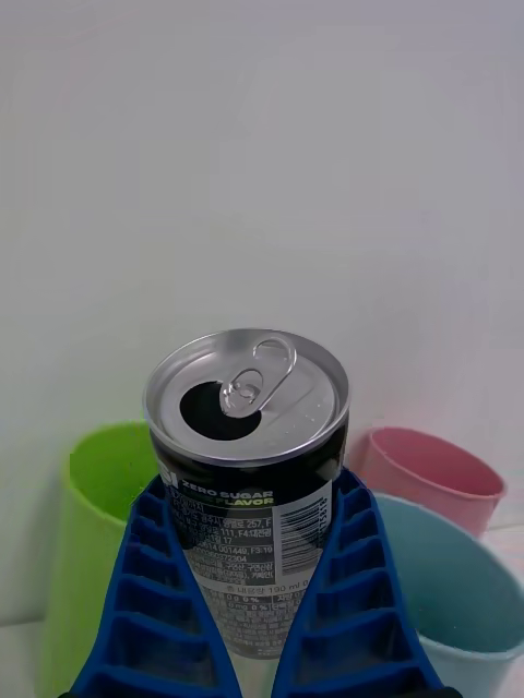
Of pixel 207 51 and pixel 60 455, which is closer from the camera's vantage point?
pixel 207 51

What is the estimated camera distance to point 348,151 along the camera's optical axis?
16.74 inches

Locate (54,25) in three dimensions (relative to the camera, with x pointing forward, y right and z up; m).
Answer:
(0.299, -0.145, 0.229)

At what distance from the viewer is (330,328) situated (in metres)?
0.485

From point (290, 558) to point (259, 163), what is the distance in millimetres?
359

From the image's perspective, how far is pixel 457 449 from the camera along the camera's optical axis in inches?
22.73

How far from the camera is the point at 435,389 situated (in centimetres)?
60.1

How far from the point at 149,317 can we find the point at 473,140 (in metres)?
0.417

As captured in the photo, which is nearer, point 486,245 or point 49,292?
point 49,292

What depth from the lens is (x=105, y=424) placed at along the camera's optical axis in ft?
1.320

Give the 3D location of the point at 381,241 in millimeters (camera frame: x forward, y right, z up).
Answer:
(477, 135, 122)

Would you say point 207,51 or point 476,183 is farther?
point 476,183

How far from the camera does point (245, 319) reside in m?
0.433

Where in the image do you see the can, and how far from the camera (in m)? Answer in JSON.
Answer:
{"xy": [249, 480], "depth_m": 0.098}

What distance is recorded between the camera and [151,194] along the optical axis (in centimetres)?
36.1

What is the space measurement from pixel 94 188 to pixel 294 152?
0.604 ft

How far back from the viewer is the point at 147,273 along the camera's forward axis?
37.9cm

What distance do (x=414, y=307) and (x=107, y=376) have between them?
0.367 metres
